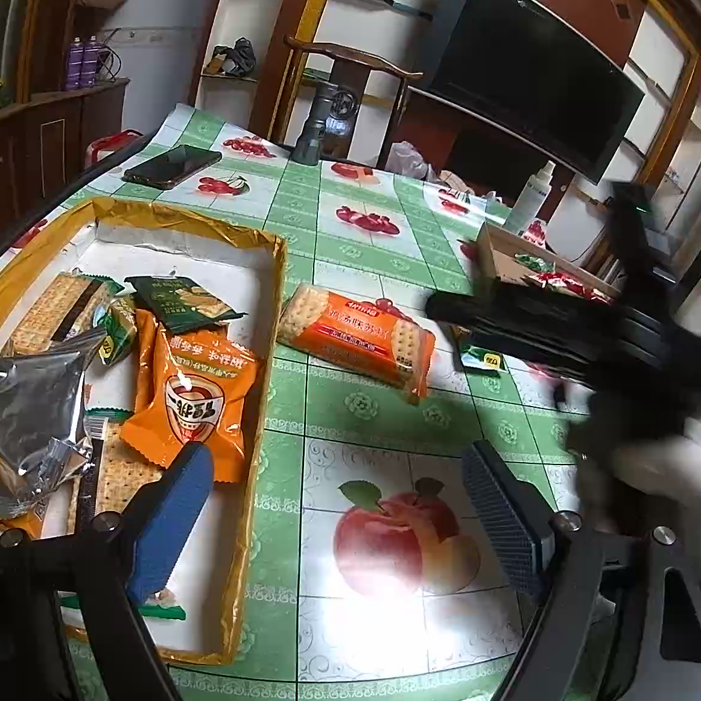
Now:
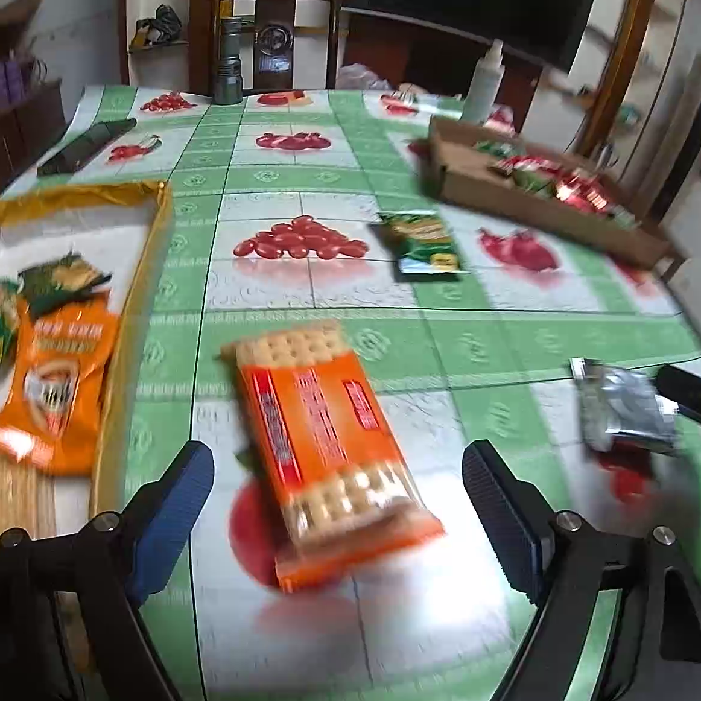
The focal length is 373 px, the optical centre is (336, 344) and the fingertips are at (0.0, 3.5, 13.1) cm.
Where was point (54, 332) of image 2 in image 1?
[194, 352]
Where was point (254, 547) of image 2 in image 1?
[352, 564]
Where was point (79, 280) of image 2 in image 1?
[212, 309]
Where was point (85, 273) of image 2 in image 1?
[216, 304]
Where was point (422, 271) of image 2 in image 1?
[476, 366]
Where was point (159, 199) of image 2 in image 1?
[275, 253]
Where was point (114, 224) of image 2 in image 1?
[219, 260]
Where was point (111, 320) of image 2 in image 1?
[248, 356]
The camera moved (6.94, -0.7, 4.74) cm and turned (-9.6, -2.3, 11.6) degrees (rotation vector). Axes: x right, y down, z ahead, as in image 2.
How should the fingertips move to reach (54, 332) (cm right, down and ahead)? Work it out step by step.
In image 1: (194, 352)
Lens distortion: too large to triangulate
Depth by eye ≈ 14.6 cm
Right of the camera ≈ -14.0 cm
Down from the camera ≈ -0.6 cm
From the fingertips = (right, down, depth) − fingertips = (-14.0, -0.6, 14.6) − (0.0, 3.5, 13.1) = (-14.0, -4.1, 1.5) cm
Would the fingertips close on that exact spot? no
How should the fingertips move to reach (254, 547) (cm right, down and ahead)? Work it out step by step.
In image 1: (352, 564)
Lens distortion: too large to triangulate
Depth by eye ≈ 13.7 cm
Right of the camera ≈ -3.5 cm
Down from the camera ≈ 8.5 cm
From the fingertips = (right, down, depth) − fingertips = (-3.5, 8.5, 13.7) − (0.0, 3.5, 13.1) = (-3.5, 5.0, 0.6) cm
Would the fingertips close on that exact spot? no
